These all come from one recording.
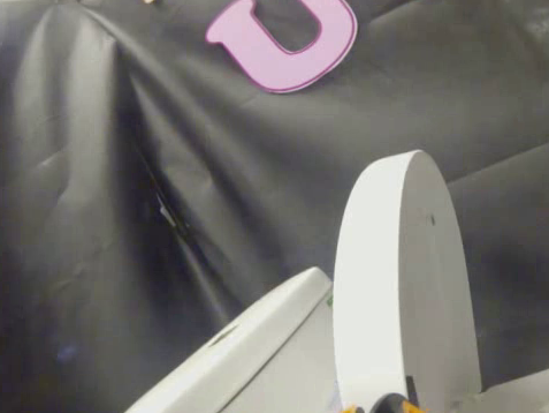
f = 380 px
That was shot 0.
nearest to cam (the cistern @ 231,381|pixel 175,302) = cistern @ 231,381
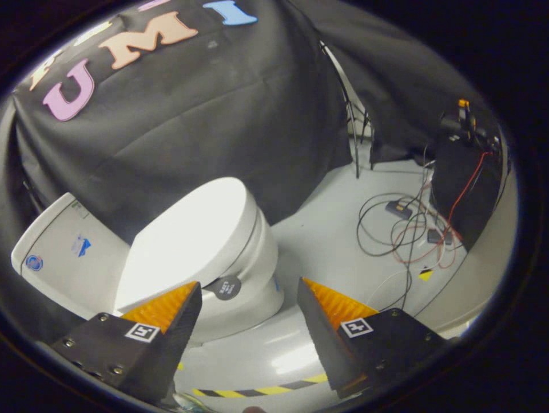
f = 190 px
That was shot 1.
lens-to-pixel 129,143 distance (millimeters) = 327
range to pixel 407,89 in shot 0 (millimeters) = 357
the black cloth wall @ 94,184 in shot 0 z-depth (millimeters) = 411
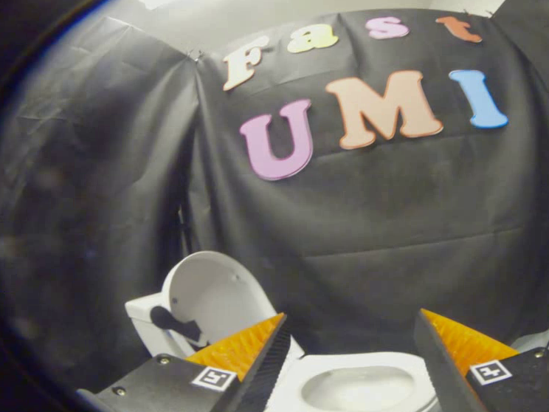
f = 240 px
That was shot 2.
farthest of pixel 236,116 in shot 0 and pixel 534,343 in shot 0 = pixel 236,116 in shot 0
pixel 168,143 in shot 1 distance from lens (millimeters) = 371
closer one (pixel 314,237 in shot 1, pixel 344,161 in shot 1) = pixel 314,237 in shot 1
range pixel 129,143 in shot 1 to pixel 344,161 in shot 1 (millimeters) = 732
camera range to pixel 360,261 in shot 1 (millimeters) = 436
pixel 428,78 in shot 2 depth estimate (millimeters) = 403
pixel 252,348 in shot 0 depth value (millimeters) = 170
